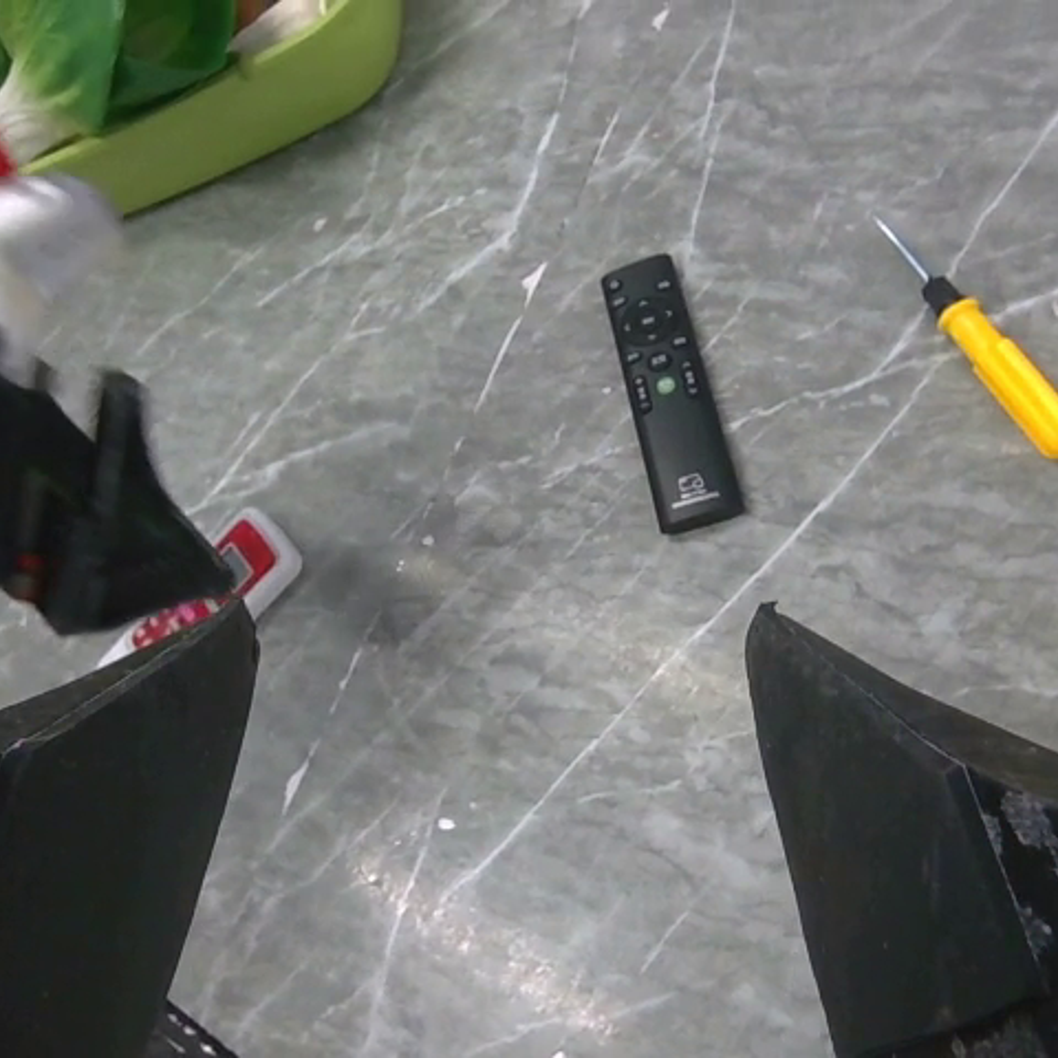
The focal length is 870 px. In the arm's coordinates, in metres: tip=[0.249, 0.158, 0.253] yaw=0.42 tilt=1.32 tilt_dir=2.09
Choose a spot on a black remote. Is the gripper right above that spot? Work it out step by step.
Black remote: pixel (691, 468)
Spot straight below the gripper: (742, 796)
Offset right in the picture ≈ -0.007 m
Offset up in the picture ≈ 0.144 m
Picture right, in the arm's axes = (cos(yaw), sin(yaw)) = (cos(0.42), sin(0.42)) = (0.913, 0.408)
Picture up, in the arm's axes = (-sin(yaw), cos(yaw)) = (-0.408, 0.913)
Move = offset right × picture right + offset up × picture up = -0.007 × (0.913, 0.408) + 0.144 × (-0.408, 0.913) = (-0.065, 0.129) m
Goal = tip + move = (0.249, 0.158) + (-0.065, 0.129) = (0.184, 0.287) m
Length of the move = √((-0.065)² + 0.129²) = 0.144 m
Lined up (within 0.02 m)? 0.144 ≥ 0.02, so no
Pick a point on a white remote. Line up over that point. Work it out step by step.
White remote: pixel (263, 560)
Spot straight below the gripper: (742, 796)
Offset right in the picture ≈ -0.240 m
Offset up in the picture ≈ 0.130 m
Picture right, in the arm's axes = (cos(yaw), sin(yaw)) = (cos(0.42), sin(0.42)) = (0.913, 0.408)
Picture up, in the arm's axes = (-sin(yaw), cos(yaw)) = (-0.408, 0.913)
Move = offset right × picture right + offset up × picture up = -0.240 × (0.913, 0.408) + 0.130 × (-0.408, 0.913) = (-0.272, 0.021) m
Goal = tip + move = (0.249, 0.158) + (-0.272, 0.021) = (-0.023, 0.179) m
Length of the move = √((-0.272)² + 0.021²) = 0.273 m
Lined up before moving (within 0.02 m)? 0.273 ≥ 0.02, so no
